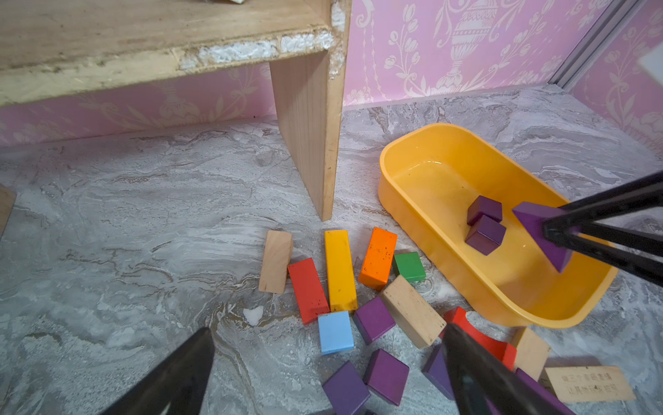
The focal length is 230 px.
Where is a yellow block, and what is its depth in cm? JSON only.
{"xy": [337, 242], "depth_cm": 28.3}
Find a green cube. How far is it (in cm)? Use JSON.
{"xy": [408, 261], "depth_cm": 27.5}
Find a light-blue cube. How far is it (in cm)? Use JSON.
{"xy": [337, 340], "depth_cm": 21.4}
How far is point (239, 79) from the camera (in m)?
0.407
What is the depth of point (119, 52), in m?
0.115
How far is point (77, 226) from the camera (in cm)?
29.8
